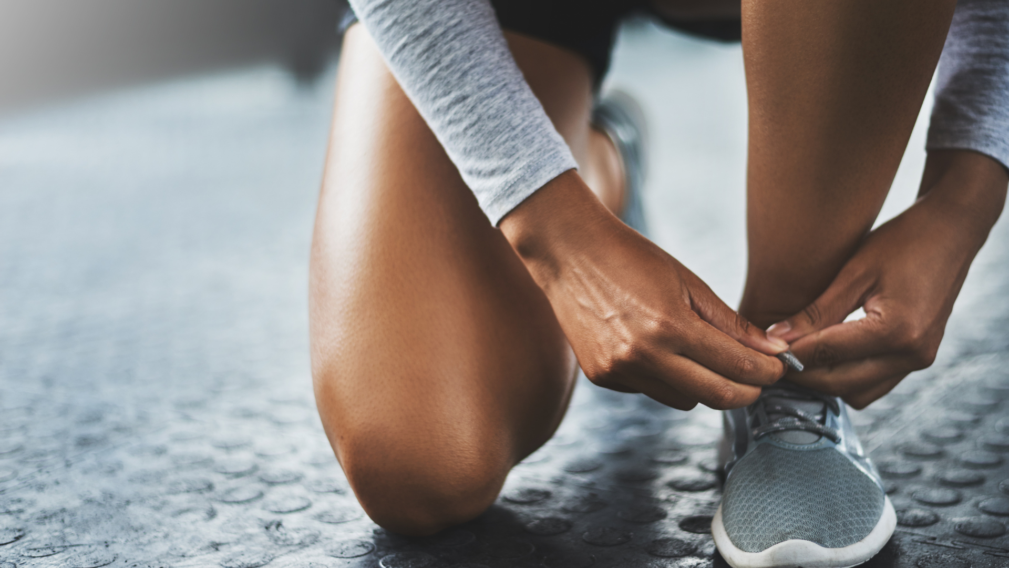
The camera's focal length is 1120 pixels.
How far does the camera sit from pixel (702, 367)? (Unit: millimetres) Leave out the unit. 537
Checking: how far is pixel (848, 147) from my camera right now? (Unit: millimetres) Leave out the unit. 557
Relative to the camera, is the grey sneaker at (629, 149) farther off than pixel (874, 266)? yes
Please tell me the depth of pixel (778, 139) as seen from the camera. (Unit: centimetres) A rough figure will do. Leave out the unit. 57
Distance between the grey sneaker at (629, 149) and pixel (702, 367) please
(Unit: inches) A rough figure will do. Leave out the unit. 18
